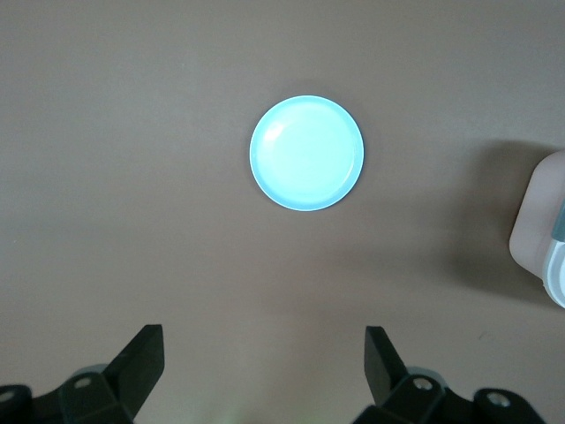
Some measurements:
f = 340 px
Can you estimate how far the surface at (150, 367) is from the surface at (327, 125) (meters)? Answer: approximately 0.484 metres
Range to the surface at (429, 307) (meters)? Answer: approximately 0.603 metres
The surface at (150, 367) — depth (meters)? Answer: approximately 0.138 metres
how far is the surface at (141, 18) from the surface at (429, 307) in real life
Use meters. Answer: approximately 0.691 metres
